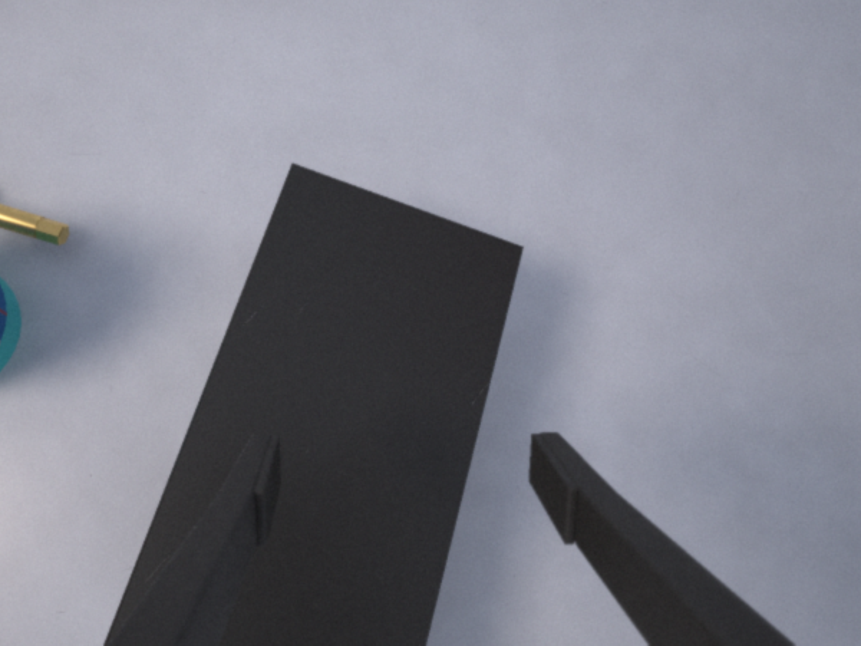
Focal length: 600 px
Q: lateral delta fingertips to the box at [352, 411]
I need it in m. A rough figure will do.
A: 0.01 metres left
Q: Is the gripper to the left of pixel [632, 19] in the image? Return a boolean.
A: true
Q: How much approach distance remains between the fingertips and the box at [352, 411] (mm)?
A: 57 millimetres
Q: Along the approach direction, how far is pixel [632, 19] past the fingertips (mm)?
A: 250 millimetres
